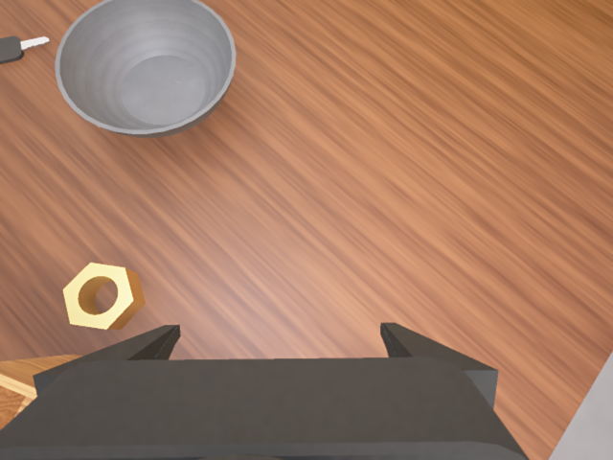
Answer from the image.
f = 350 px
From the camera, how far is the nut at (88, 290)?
22.9 cm
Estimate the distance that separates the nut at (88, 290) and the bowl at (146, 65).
18.6 cm
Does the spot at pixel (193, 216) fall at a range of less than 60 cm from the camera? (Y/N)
Y
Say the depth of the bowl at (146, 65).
28.8 cm
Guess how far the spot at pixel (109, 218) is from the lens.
25.4 cm
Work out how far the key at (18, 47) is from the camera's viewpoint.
28.7 cm
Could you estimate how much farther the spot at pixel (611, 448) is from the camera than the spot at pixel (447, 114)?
60.5 cm
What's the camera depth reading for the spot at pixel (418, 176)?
27.8 cm
